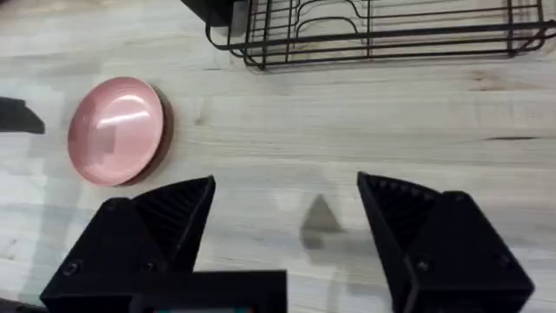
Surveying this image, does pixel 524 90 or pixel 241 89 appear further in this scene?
pixel 241 89

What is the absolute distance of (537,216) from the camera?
0.344 metres

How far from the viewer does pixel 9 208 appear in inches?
21.38

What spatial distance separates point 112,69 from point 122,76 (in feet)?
0.190

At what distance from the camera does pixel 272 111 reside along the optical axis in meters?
0.451

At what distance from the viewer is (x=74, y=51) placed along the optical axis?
578 millimetres

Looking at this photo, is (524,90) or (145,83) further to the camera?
(145,83)

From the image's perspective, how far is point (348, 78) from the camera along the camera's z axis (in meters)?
0.431

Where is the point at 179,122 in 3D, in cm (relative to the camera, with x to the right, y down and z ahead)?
(-15.8, -4.6, 48.8)

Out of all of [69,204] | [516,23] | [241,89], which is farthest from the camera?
[69,204]

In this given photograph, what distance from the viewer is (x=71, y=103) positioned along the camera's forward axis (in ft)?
1.817

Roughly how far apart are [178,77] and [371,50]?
0.970 feet

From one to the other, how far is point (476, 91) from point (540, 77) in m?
0.069

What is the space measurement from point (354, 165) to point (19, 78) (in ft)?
2.108

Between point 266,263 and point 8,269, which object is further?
point 8,269

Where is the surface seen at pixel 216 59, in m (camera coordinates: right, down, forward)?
(-0.101, -0.144, 0.493)

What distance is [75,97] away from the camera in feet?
1.819

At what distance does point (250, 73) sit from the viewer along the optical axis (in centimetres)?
47.3

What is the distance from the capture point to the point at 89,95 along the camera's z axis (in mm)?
526

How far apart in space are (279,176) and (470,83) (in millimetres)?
266

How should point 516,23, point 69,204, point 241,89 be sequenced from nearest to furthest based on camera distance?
point 516,23 < point 241,89 < point 69,204

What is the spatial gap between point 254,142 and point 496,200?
304mm

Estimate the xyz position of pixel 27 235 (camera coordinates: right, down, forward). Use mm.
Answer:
(-420, 137, 522)
